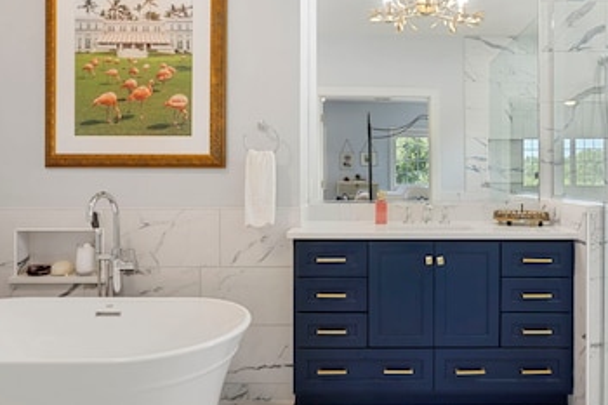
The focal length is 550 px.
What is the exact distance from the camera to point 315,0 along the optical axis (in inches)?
123

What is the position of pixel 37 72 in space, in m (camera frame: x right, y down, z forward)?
(-1.33, -0.67, 2.96)

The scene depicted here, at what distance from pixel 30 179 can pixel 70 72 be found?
59 cm

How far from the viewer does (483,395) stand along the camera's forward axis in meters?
2.61

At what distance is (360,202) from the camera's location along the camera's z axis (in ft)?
10.4

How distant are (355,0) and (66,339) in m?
2.30

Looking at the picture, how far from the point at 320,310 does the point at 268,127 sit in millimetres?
959

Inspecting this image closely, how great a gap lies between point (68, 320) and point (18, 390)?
2.61 ft

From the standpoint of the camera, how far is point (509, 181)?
3.02m

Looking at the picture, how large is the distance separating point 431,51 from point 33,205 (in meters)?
2.29

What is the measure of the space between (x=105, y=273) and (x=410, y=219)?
5.32 ft

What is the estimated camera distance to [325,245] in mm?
2656

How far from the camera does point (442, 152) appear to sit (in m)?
3.09

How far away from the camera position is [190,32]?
9.42 ft

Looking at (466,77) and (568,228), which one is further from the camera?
(466,77)

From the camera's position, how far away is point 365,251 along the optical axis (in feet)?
8.65

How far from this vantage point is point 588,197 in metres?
2.51

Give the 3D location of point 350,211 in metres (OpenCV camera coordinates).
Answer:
(0.28, 0.05, 3.17)

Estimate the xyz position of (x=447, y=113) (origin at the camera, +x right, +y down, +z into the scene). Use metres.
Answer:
(0.84, -0.52, 3.09)

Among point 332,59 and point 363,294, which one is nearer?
point 363,294

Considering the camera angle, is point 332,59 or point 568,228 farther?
point 332,59
